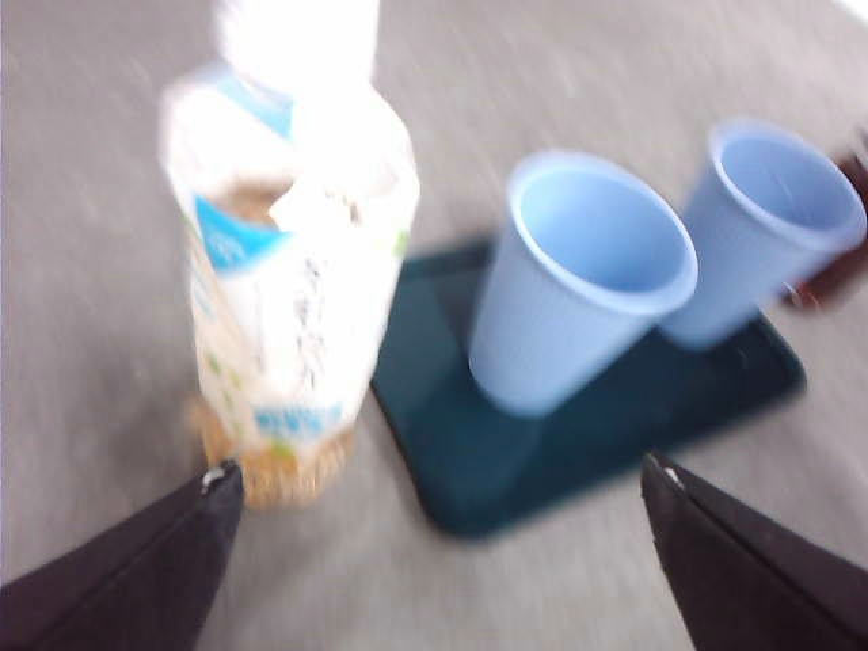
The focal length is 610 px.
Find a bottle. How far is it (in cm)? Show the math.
Position in the image: (273, 263)
Opposite edges: (190, 261), (407, 232)
Size in pixels = √((407 - 190)² + (261 - 232)²) = 219 px
True size ≈ 5.9 cm
Distance = focal length × true size / size in pixels = 610 × 5.9 / 219 = 16.4 cm
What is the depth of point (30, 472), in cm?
25.7
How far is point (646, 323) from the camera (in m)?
0.26
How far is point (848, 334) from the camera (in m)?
0.44
